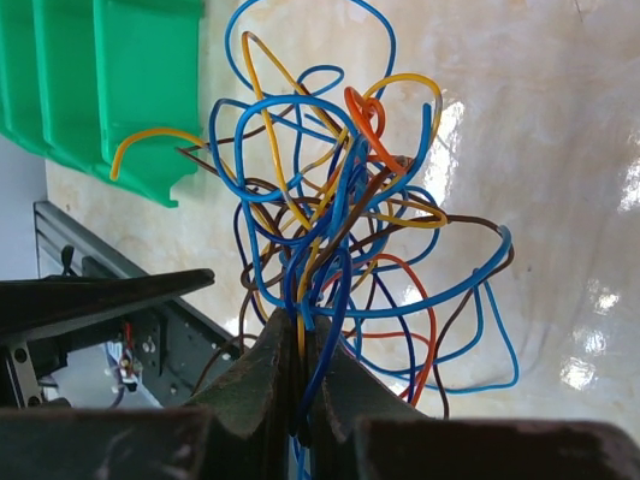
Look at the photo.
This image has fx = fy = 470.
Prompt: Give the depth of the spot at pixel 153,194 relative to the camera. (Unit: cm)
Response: 35.9

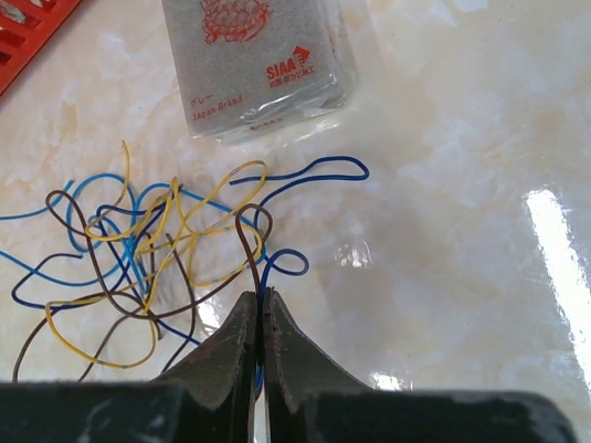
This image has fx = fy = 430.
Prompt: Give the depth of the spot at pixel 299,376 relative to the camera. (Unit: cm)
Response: 7.8

